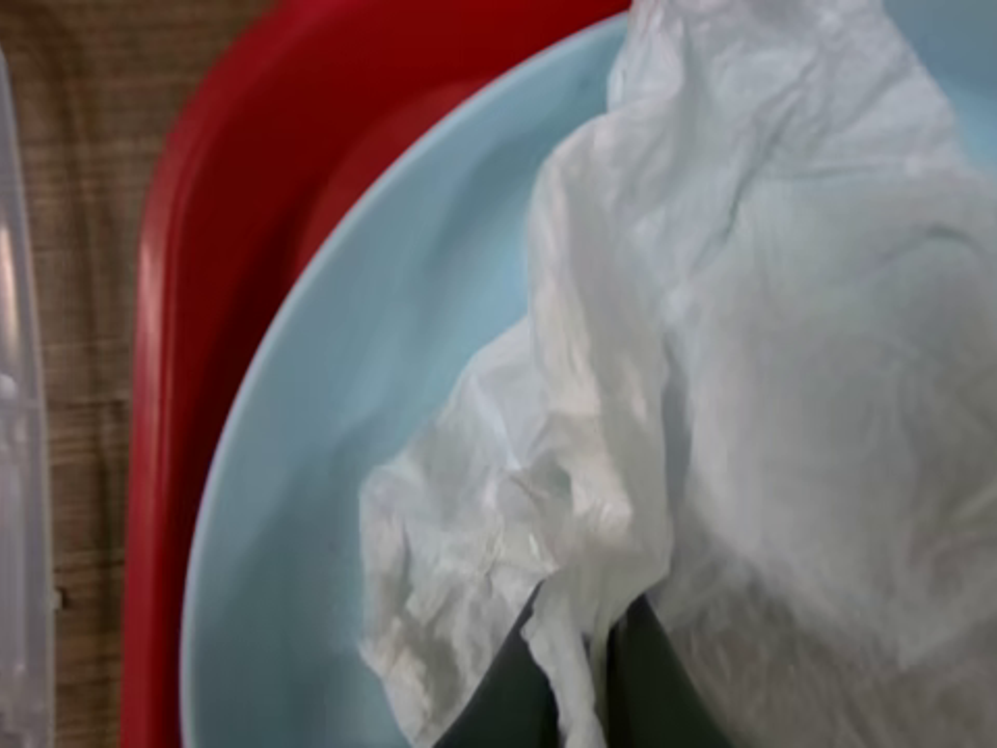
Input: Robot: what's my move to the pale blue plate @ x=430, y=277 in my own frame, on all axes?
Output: left 0.023 m, up 0.043 m, forward 0.021 m
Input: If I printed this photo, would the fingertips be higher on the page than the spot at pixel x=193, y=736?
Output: yes
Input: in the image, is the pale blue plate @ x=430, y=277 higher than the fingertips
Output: yes
